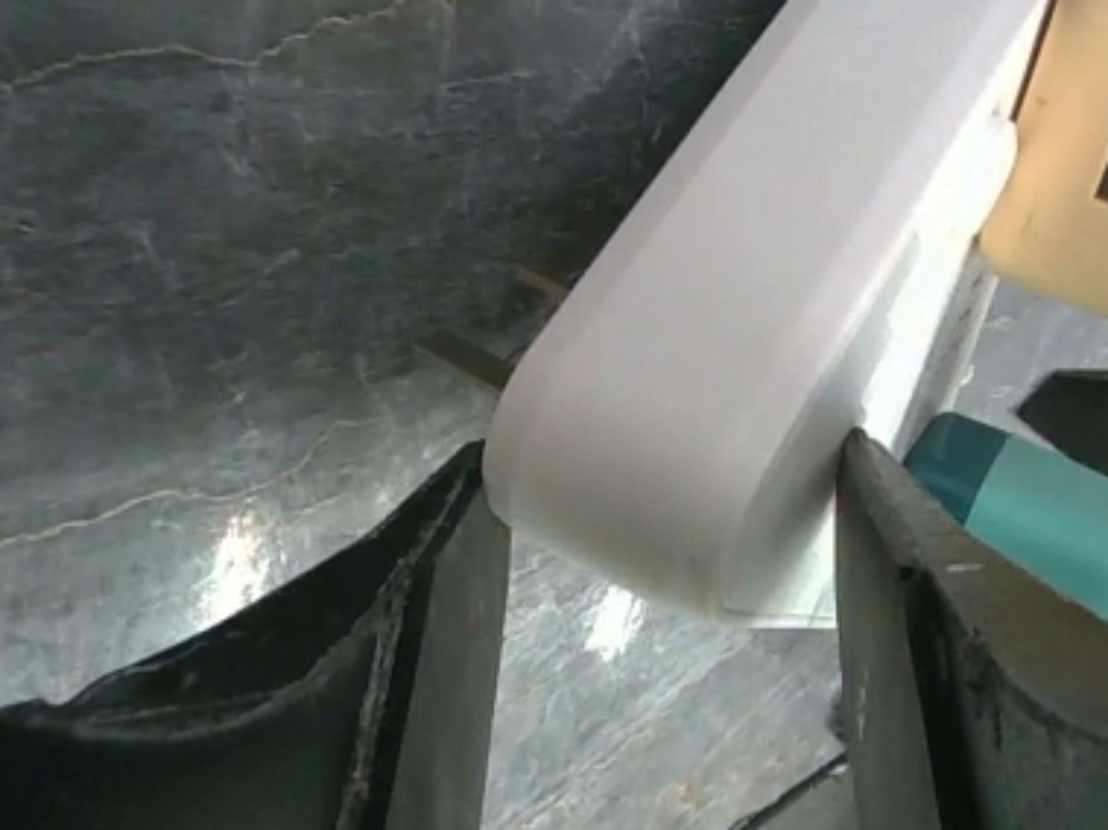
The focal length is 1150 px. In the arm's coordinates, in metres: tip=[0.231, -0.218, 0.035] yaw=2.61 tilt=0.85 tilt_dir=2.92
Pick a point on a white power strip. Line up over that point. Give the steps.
White power strip: at (787, 293)
Spot straight below the gripper: (670, 462)
Gap right in the picture ≈ 0.005 m
Gap up in the picture ≈ 0.032 m
Picture right, in the arm's axes = (cos(yaw), sin(yaw)) = (cos(2.61), sin(2.61)) = (-0.862, 0.507)
Picture up, in the arm's axes = (-sin(yaw), cos(yaw)) = (-0.507, -0.862)
Move = gap right × picture right + gap up × picture up = 0.005 × (-0.862, 0.507) + 0.032 × (-0.507, -0.862) = (-0.021, -0.025) m
Target = tip + move = (0.231, -0.218) + (-0.021, -0.025) = (0.210, -0.243) m
Distance to move = √((-0.021)² + (-0.025)²) = 0.033 m
Already lined up (within 0.02 m)? 0.033 ≥ 0.02, so no
